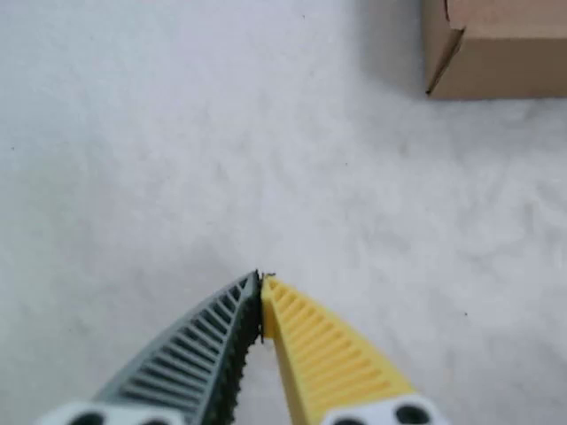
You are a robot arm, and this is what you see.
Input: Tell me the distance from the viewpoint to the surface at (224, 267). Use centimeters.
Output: roughly 16.5 cm
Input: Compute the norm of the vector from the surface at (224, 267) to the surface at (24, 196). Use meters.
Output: roughly 0.099 m
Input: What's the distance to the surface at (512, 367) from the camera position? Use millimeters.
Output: roughly 145 mm
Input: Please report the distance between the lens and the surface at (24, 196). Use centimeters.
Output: roughly 18.1 cm
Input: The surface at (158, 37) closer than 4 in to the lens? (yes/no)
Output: no
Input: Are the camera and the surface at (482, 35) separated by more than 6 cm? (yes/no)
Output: yes
